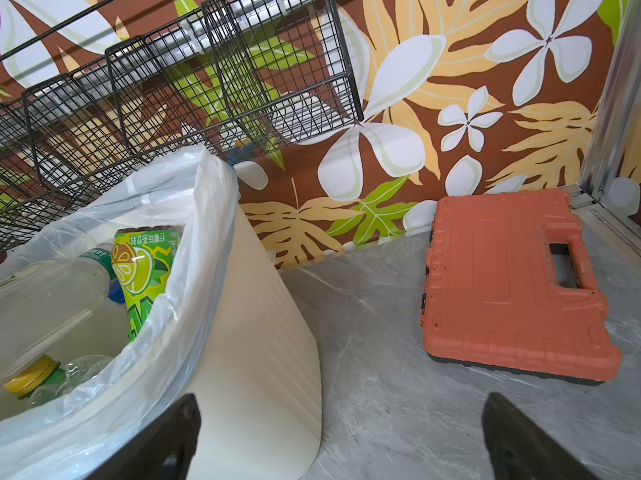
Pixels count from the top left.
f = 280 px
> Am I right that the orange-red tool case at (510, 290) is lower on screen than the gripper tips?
No
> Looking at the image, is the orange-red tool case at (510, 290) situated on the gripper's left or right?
Right
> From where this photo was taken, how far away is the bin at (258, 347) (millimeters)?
243 mm
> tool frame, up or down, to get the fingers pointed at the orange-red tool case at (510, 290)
Down
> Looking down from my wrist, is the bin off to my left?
Yes
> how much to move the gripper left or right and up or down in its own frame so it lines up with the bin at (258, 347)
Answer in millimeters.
Left 69 mm, then down 91 mm
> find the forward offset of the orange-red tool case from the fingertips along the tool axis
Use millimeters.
229 mm
